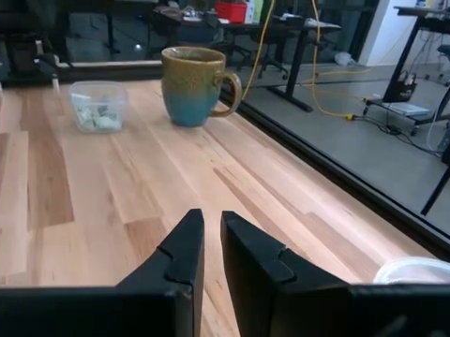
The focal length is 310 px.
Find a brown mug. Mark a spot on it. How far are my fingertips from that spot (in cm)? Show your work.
Where the fingertips would meet: at (216, 220), depth ≈ 10.9 cm
Brown mug: at (196, 84), depth ≈ 45.9 cm
Ahead = object depth - fingertip depth = 45.9 - 10.9 = 35.0 cm
Right of the fingertips ≈ 0.4 cm
Down from the fingertips ≈ -14.6 cm
Total distance = sqrt(ahead^2 + right^2 + down^2) = sqrt(35.0^2 + 0.4^2 + (-14.6)^2) = 37.9 cm
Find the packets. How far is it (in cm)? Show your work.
Pixel: (102, 114)
Edges: (76, 112), (117, 112)
Size in the image = 117 - 76 = 41 px
Actual size ≈ 5.9 cm
Depth = focal length * actual size / size in the image = 310 * 5.9 / 41 = 44.6 cm
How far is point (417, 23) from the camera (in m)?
2.770
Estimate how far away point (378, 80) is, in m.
4.095
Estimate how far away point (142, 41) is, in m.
3.262
